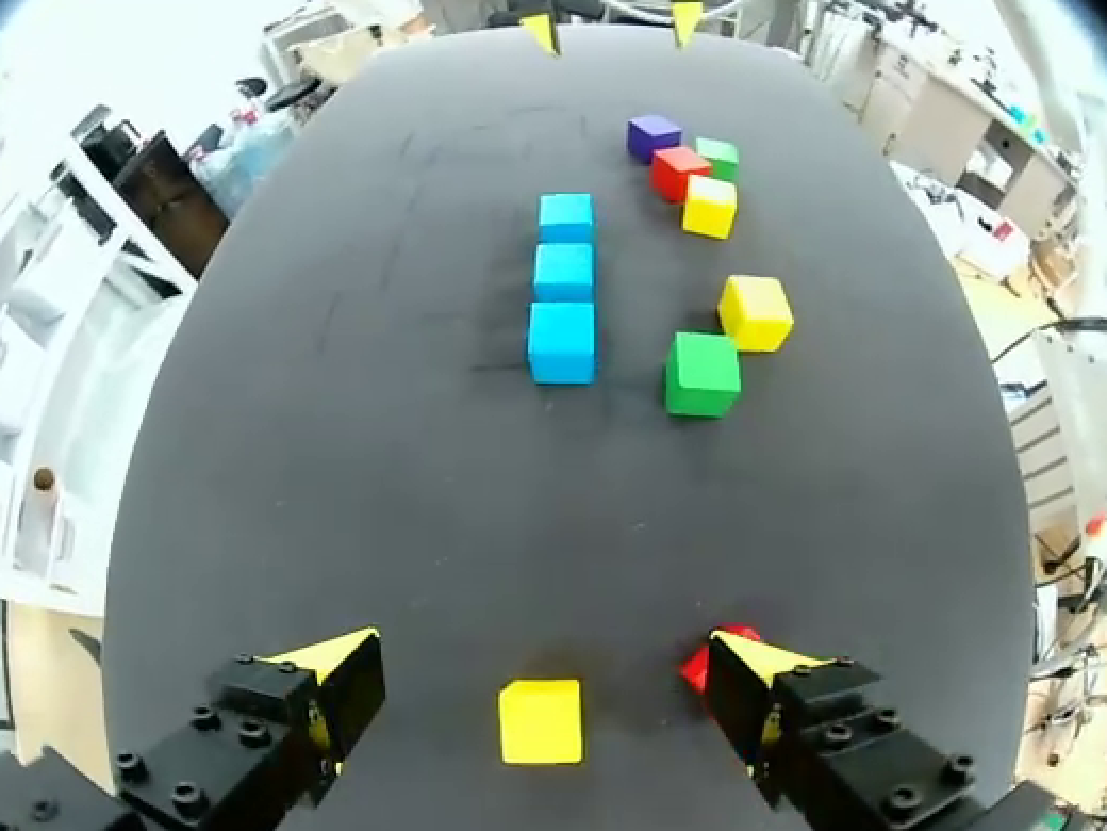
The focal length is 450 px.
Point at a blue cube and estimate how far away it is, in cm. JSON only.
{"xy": [560, 341], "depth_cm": 20.0}
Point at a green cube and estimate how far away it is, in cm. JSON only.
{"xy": [699, 378], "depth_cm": 19.0}
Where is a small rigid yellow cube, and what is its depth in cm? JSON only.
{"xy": [714, 199], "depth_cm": 22.6}
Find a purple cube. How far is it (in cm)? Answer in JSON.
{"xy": [646, 133], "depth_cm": 25.7}
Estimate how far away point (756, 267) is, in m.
0.244
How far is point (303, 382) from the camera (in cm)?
24.4
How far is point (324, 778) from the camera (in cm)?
7.2
